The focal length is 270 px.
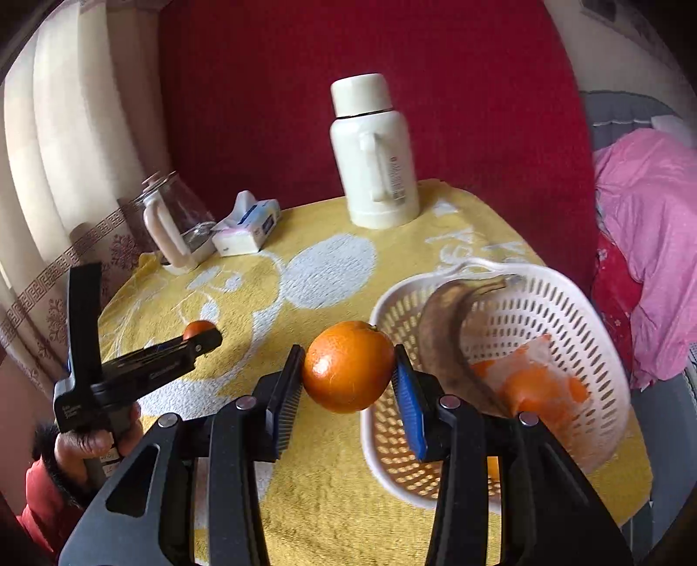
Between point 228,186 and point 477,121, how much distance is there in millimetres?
975

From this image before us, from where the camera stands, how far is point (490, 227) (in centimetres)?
36.5

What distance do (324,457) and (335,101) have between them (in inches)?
17.34

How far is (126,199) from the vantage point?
681mm

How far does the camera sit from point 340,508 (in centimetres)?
13.9

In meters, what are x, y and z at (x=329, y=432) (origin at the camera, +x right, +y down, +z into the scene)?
(-0.013, 0.117, 0.190)

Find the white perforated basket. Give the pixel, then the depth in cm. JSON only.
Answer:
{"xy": [543, 300], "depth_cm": 17.7}

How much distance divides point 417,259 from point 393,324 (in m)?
0.160

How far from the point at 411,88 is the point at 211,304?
87.4 centimetres

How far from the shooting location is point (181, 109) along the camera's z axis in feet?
2.641

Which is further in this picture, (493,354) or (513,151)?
(513,151)

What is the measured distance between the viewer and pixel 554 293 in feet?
0.554

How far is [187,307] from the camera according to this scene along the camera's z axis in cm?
36.9

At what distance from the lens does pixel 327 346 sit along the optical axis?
4.10 inches

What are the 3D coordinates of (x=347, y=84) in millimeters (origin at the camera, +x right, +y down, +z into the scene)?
(3, -287, 303)

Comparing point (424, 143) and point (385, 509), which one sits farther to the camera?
point (424, 143)

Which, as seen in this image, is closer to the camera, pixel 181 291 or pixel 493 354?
pixel 493 354

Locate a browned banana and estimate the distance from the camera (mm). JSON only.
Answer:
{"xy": [449, 330], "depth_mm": 168}

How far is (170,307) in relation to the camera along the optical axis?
38.0 cm
